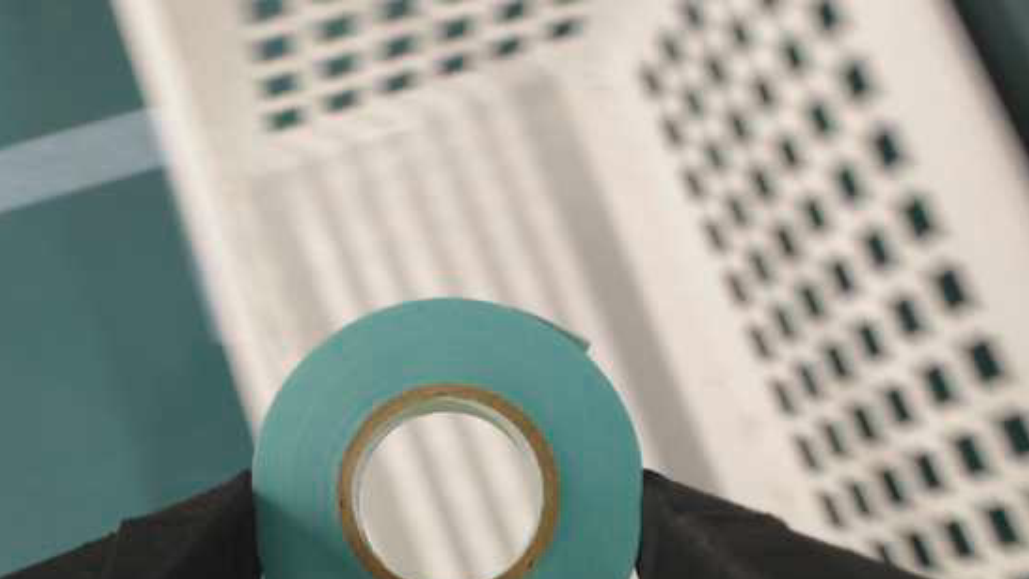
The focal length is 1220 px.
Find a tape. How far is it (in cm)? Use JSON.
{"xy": [418, 358], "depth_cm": 14.9}
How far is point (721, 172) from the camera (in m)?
0.307
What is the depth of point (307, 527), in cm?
14.8
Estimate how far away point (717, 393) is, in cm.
33.3
